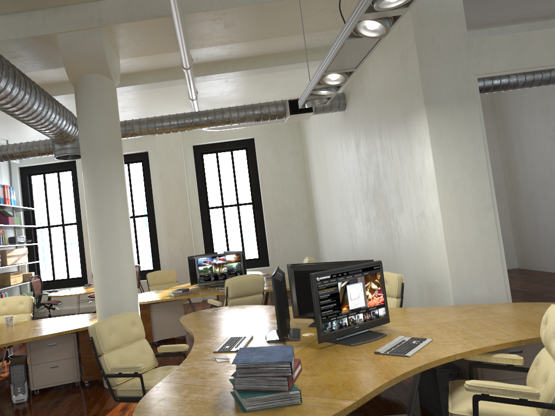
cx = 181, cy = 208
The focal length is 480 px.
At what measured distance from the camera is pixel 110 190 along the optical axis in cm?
568

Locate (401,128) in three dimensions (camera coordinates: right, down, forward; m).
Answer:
(2.67, -0.97, 5.84)

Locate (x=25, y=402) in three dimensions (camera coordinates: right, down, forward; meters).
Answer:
(-1.76, 2.19, 5.43)

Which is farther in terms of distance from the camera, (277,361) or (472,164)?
(472,164)

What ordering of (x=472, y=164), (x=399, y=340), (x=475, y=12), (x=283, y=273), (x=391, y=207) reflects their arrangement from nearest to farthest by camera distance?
(x=399, y=340)
(x=283, y=273)
(x=472, y=164)
(x=391, y=207)
(x=475, y=12)

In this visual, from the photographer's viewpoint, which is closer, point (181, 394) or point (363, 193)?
point (181, 394)

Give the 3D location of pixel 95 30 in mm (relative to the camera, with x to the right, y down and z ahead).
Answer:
(-983, -2033, 5504)

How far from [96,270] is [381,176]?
412 cm

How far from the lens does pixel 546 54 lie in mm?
5079

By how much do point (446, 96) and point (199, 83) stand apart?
15.3 ft

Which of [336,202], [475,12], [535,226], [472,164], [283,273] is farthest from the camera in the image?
[535,226]

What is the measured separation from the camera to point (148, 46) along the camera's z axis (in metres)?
6.20

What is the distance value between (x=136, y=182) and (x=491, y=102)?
474 inches

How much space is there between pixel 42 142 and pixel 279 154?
5.96 m

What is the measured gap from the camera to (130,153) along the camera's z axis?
495 inches

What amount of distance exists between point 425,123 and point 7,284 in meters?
8.88

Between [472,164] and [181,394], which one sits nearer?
[181,394]

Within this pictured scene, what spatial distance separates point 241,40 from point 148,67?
198 cm

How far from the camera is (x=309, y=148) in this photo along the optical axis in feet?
37.0

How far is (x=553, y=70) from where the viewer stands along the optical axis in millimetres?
7753

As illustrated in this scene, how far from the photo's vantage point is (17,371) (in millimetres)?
5476

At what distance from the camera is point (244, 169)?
2017 centimetres

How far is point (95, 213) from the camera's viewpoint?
5675 millimetres
